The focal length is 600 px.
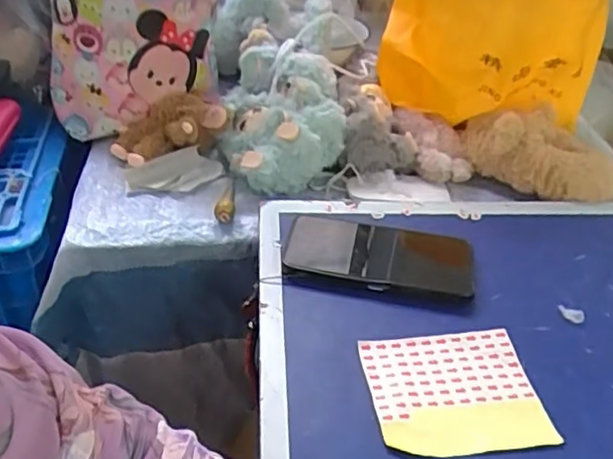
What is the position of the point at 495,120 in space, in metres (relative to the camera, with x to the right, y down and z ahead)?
(0.205, -0.119, 0.666)

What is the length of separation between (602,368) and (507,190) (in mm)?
256

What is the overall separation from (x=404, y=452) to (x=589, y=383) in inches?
6.24

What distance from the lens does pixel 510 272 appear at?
0.540 metres

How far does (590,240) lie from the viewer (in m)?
0.583

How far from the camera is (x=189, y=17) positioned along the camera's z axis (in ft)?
2.145

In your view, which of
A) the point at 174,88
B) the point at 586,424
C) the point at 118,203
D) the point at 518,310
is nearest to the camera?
the point at 586,424

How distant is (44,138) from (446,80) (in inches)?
18.39

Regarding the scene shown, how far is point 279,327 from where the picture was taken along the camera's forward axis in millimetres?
482

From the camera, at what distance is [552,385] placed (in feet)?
1.497

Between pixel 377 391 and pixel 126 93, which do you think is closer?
pixel 377 391

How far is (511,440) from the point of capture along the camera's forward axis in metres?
0.416

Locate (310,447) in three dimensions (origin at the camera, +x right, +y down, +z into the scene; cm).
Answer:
(0.2, 14.4, 40.0)

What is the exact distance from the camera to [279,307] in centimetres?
49.4

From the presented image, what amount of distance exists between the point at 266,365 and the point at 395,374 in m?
0.096

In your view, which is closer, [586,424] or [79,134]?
[586,424]

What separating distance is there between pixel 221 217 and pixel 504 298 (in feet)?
0.899

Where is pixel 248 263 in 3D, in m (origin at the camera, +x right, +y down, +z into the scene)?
(-0.059, 0.034, 0.604)

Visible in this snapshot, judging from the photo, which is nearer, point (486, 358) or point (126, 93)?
point (486, 358)

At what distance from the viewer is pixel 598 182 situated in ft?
2.119

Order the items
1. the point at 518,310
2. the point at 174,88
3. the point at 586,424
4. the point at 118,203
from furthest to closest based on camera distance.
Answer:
the point at 174,88 → the point at 118,203 → the point at 518,310 → the point at 586,424

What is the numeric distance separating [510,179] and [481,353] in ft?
0.853

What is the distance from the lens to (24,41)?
0.719m
